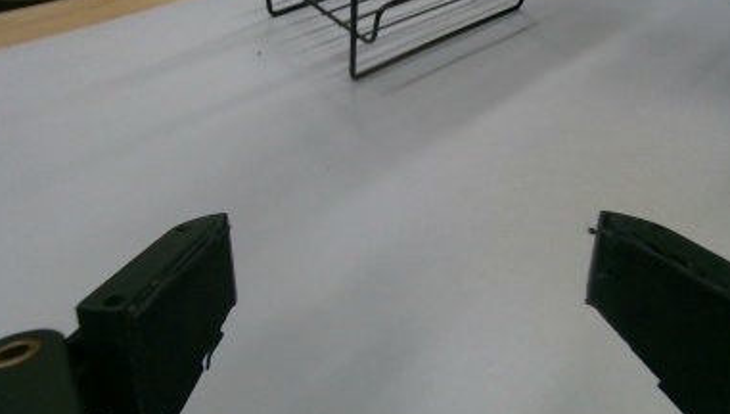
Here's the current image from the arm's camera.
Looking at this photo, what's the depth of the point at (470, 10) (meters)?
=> 0.366 meters.
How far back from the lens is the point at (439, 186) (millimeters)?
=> 237 millimeters.
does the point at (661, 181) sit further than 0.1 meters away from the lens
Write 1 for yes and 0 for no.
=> 1
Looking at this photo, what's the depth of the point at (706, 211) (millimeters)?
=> 236 millimeters.
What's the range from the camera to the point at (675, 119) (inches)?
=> 11.3 inches.
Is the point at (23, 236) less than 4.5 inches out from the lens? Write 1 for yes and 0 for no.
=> 0
